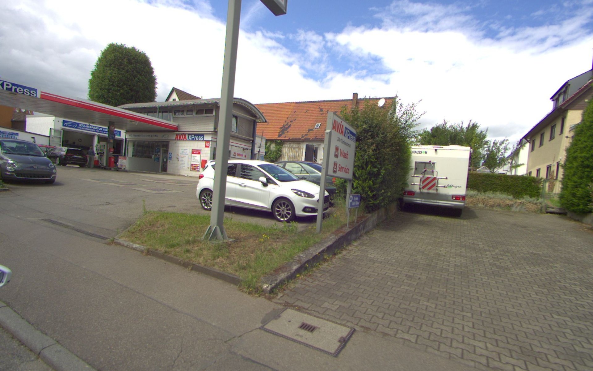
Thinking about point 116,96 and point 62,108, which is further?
point 116,96

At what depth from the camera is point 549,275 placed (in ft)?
18.1

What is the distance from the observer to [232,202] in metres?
8.47

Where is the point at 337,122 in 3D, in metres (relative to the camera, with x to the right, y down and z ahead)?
(0.82, -1.44, 6.43)

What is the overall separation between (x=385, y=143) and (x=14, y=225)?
337 inches

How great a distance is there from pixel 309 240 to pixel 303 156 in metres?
33.9

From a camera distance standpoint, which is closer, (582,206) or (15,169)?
(15,169)

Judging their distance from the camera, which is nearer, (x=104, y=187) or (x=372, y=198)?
(x=372, y=198)

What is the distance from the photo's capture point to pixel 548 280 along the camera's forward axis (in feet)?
17.4

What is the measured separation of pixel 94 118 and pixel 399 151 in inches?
953

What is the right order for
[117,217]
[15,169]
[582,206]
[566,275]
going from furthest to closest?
[582,206], [15,169], [117,217], [566,275]

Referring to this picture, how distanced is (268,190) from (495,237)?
6.62m

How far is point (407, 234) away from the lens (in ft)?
27.3

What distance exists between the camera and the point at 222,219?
5173 mm

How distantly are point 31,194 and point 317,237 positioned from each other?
982 cm

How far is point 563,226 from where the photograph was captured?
37.6 feet

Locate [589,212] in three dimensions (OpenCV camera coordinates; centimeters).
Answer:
(1178, 74, 1231)

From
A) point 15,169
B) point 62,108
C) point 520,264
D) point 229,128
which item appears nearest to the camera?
point 229,128

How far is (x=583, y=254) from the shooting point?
7.30 meters

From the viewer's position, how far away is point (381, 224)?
9.32 metres

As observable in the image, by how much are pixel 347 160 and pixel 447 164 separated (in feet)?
20.0

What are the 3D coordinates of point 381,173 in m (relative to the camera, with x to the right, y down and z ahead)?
(2.28, -0.54, 8.28)

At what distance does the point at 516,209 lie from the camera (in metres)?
15.4
